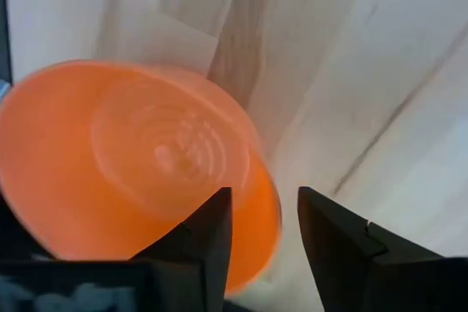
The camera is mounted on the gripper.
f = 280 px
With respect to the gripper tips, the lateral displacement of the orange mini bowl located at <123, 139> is 73 mm to the left.
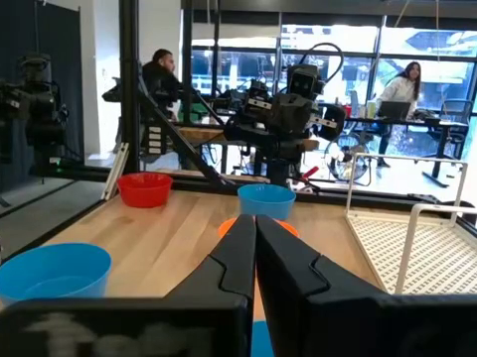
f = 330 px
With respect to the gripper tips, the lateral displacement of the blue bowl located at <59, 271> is 227 mm to the left.
